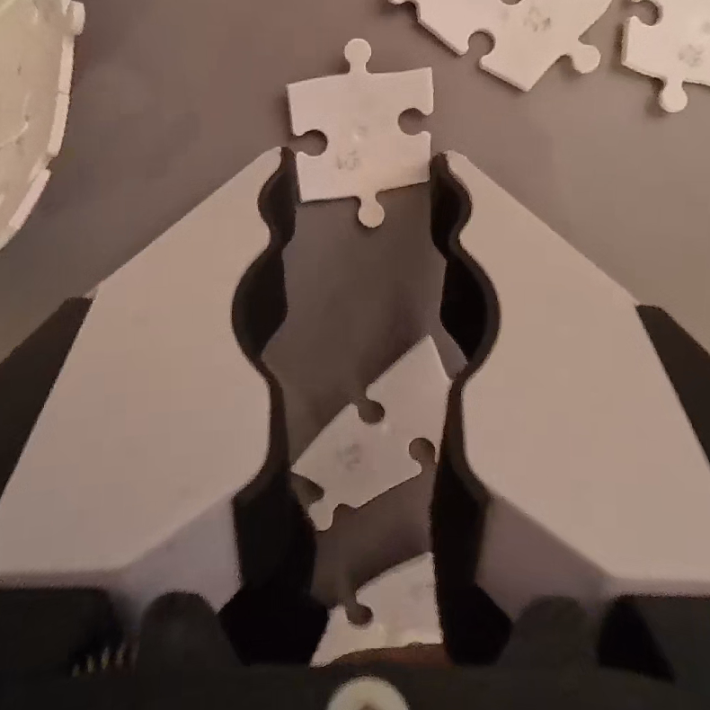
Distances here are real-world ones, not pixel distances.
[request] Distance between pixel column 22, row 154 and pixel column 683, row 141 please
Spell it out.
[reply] thirteen centimetres
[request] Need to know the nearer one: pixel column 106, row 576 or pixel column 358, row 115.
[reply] pixel column 106, row 576
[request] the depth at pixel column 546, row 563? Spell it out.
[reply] seven centimetres
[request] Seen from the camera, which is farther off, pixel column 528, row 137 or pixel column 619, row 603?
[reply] pixel column 528, row 137
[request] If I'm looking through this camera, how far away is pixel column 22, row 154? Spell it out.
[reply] thirteen centimetres
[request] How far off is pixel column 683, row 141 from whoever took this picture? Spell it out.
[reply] fifteen centimetres
